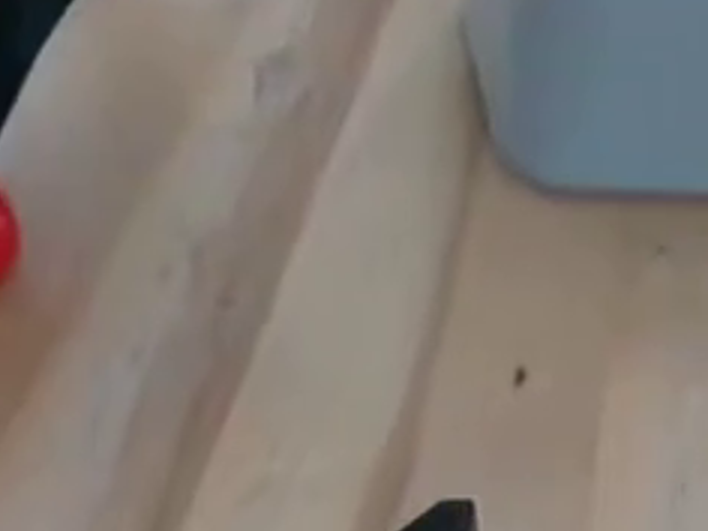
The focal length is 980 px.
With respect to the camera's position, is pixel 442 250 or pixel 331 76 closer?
pixel 442 250

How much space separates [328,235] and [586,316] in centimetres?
7.9

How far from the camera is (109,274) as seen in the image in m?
0.277

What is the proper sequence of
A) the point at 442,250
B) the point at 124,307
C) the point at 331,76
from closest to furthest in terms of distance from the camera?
the point at 124,307, the point at 442,250, the point at 331,76

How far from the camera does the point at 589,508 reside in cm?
23.2

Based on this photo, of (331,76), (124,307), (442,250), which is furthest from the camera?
(331,76)

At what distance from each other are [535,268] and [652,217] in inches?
1.98

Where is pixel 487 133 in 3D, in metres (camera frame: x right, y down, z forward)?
(0.047, -0.045, 0.335)

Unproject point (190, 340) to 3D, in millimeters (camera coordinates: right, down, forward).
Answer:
(-41, 20, 263)

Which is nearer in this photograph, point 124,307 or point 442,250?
point 124,307

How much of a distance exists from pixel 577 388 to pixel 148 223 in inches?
5.11

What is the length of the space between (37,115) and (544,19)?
156 millimetres

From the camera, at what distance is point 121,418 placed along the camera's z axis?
244mm

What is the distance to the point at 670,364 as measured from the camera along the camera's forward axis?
0.267 meters

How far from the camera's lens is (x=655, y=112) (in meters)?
0.291

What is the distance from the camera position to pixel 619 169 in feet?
1.014

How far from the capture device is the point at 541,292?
284 mm

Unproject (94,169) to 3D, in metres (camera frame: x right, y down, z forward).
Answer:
(-0.073, -0.027, 0.307)

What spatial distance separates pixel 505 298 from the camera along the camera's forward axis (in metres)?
0.281

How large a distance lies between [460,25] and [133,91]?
0.410 ft

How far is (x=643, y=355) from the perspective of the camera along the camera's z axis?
0.270 m
